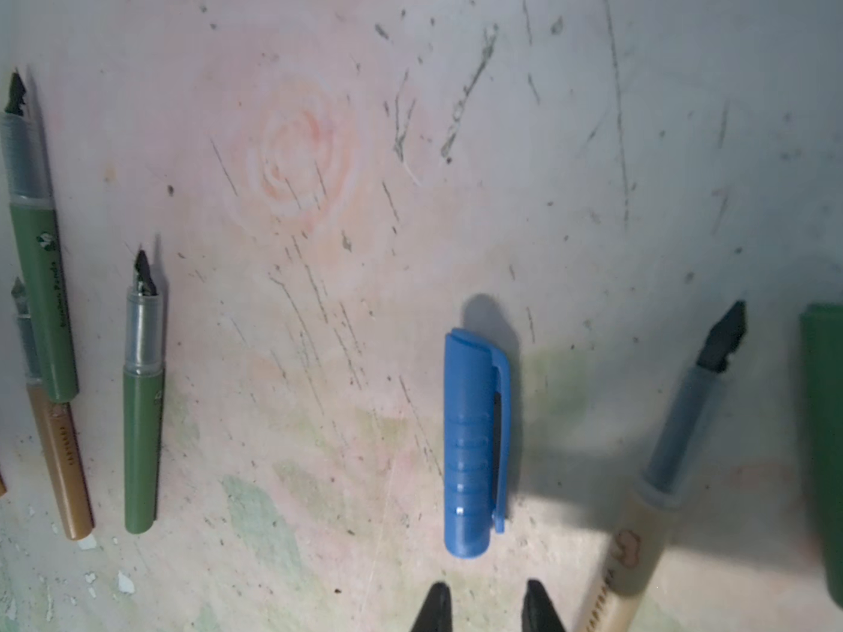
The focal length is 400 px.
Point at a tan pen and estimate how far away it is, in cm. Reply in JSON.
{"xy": [53, 413], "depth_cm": 19.0}
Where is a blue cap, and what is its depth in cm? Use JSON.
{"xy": [477, 371], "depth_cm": 10.3}
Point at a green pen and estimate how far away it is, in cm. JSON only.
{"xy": [29, 188], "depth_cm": 15.9}
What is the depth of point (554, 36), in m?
0.087
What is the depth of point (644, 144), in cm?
8.5
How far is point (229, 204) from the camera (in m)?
0.132
